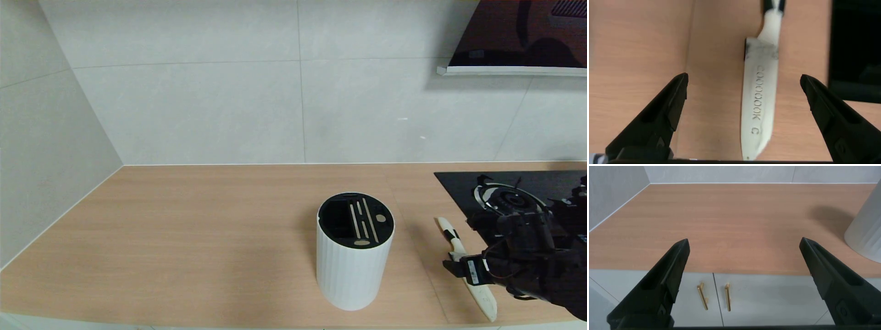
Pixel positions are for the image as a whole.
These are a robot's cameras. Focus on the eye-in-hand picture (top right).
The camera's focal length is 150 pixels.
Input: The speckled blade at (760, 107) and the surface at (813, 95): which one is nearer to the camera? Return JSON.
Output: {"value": "surface at (813, 95)"}
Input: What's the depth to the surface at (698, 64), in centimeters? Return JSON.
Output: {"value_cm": 19.9}
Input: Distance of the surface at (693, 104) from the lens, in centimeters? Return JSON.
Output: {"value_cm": 19.4}
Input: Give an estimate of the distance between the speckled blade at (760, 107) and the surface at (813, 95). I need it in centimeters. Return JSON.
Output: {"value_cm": 9.3}
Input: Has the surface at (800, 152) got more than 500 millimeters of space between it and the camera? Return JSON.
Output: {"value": false}
